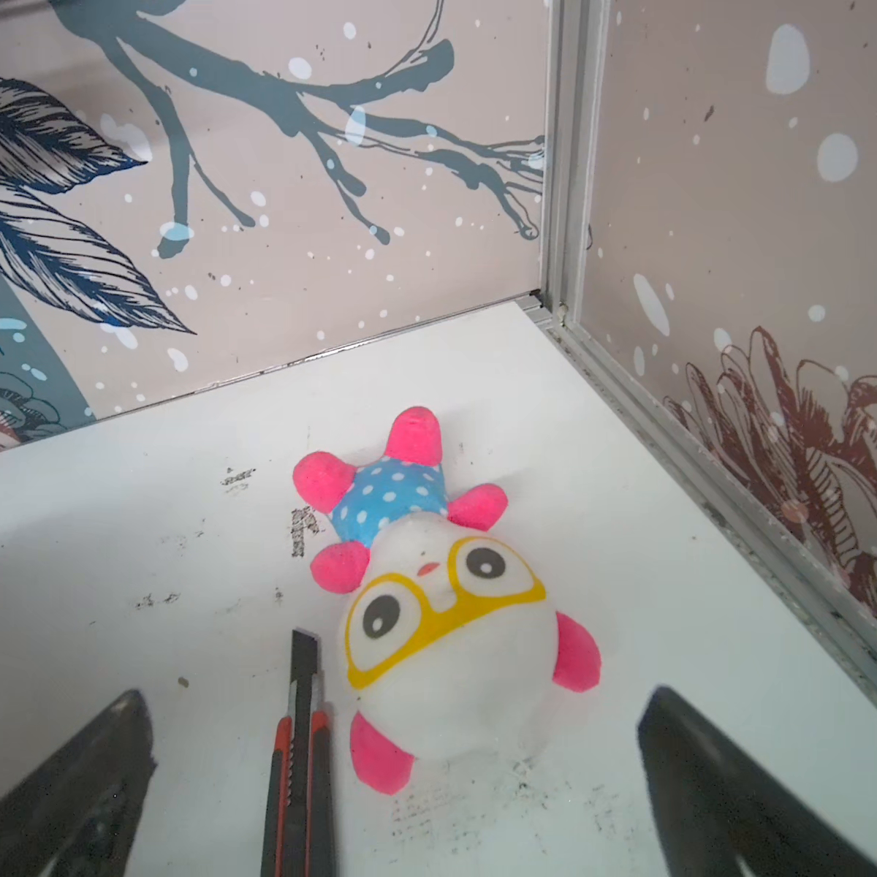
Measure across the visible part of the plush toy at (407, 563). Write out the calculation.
Actual size: about 17.2 cm
Edges: (362, 466), (493, 744)
Apparent size = sqrt((493 - 362)^2 + (744 - 466)^2) = 307 px
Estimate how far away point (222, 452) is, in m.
0.475
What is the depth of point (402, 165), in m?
0.503
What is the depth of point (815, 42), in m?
0.263
